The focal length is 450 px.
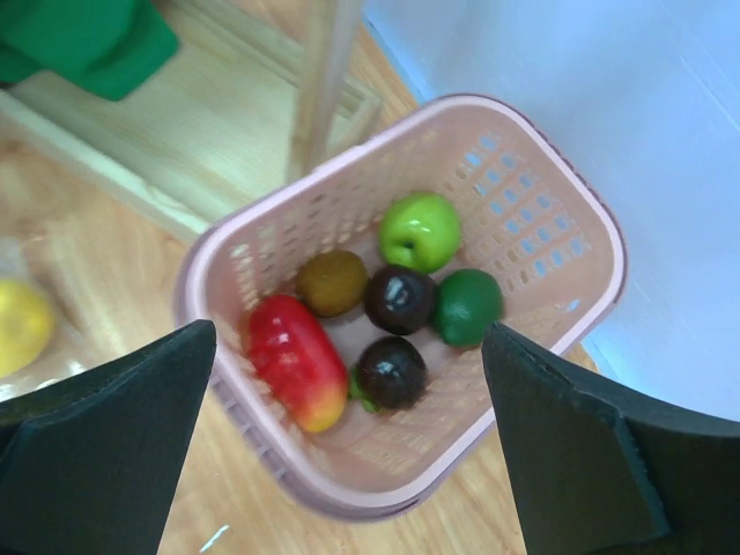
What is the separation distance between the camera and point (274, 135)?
0.488 m

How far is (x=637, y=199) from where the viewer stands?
39.3 cm

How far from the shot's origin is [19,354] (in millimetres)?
337

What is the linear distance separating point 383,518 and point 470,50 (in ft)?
1.474

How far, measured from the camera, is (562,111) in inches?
16.39

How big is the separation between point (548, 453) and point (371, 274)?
0.362 meters

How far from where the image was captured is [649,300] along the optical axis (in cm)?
43.1

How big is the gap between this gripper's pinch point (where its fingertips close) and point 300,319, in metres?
0.237

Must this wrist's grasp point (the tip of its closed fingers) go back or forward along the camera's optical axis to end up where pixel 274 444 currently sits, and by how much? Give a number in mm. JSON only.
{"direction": "forward", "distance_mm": 87}

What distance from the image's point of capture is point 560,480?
9.2 cm

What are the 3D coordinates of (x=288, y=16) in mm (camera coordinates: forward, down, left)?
(553, -319, 97)

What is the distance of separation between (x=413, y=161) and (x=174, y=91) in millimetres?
281

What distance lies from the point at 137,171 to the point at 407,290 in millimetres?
290

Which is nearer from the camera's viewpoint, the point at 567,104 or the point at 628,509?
the point at 628,509

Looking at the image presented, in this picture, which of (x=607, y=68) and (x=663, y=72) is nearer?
(x=663, y=72)

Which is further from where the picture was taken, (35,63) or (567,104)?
(35,63)

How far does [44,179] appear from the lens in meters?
0.425

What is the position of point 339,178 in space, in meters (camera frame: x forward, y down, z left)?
(0.315, -0.067, 0.019)

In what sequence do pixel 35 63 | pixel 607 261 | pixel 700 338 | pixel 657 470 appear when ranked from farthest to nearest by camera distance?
pixel 35 63, pixel 700 338, pixel 607 261, pixel 657 470

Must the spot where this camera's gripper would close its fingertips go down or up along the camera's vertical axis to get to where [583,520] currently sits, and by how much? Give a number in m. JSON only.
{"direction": "down", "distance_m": 0.026}

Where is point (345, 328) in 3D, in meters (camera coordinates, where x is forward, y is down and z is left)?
(0.435, 0.053, 0.021)

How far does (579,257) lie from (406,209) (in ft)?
0.502

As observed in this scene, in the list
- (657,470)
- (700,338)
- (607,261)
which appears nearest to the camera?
(657,470)

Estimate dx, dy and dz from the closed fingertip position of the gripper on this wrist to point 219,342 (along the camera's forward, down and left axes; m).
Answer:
(0.097, 0.018, 0.074)

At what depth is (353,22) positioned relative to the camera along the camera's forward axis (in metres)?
0.268

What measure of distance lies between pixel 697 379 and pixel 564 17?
1.160 ft

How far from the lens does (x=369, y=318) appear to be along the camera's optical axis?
42.3cm
